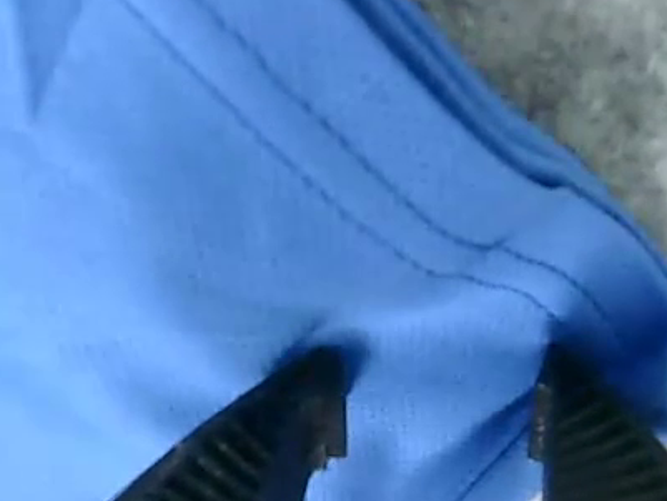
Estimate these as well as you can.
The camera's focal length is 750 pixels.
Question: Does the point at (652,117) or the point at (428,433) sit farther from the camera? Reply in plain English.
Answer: It would be the point at (428,433).

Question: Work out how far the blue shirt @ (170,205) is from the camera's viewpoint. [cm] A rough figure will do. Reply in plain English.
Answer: It's about 11 centimeters away.

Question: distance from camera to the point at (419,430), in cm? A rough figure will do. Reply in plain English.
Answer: Roughly 13 centimeters.

